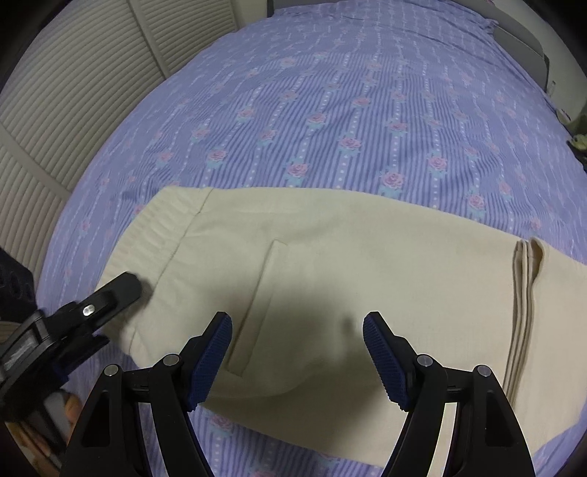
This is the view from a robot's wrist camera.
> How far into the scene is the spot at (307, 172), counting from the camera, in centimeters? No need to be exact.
22 centimeters
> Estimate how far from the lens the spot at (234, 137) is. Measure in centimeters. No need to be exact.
25 centimeters
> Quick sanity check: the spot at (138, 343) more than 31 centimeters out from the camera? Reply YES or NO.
NO
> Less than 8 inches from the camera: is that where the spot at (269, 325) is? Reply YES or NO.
YES
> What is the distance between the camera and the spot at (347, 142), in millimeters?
226 millimeters
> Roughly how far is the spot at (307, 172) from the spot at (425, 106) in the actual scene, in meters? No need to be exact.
0.23 meters
